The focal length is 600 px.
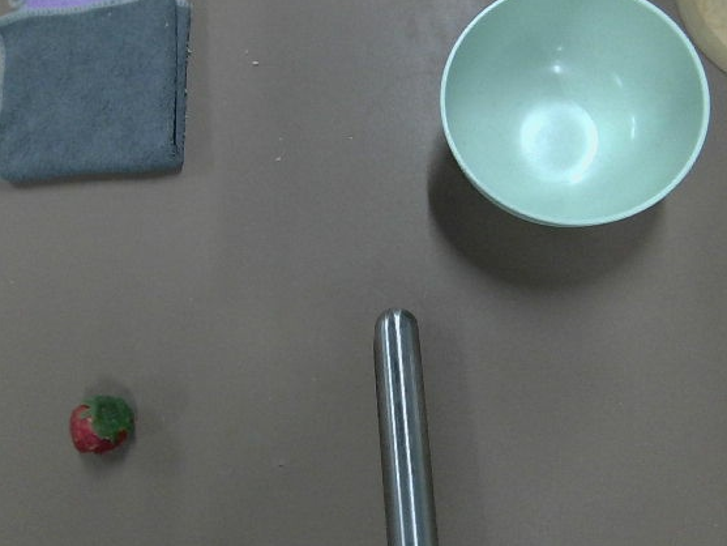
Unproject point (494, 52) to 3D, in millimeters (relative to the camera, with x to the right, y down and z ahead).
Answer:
(73, -123, 333)

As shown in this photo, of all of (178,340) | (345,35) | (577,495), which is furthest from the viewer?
(345,35)

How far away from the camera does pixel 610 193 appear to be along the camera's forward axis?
1.080ft

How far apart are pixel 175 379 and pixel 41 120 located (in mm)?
186

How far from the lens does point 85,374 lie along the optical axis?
36.3cm

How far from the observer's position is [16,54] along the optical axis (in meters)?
0.396

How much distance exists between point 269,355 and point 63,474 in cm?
13.7

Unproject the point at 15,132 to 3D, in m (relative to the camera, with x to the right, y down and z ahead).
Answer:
(-0.219, -0.088, 0.382)

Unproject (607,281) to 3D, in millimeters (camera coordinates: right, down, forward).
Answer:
(139, 5, 341)

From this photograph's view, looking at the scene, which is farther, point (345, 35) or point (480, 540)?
point (345, 35)

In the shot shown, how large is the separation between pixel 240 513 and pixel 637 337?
0.794 feet

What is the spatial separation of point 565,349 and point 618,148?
11.9 centimetres

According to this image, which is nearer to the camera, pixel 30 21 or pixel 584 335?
pixel 584 335

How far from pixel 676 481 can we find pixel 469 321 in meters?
0.137

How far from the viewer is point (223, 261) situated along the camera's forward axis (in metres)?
0.366

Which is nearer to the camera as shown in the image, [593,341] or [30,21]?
[593,341]

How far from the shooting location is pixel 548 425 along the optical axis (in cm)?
33.0

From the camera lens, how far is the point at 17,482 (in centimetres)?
35.6

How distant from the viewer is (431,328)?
0.346 m

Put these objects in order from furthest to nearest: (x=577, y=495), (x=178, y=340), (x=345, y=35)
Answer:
(x=345, y=35)
(x=178, y=340)
(x=577, y=495)

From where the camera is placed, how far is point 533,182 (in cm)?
34.5

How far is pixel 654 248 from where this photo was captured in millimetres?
341

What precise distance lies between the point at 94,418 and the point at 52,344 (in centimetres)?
6.9
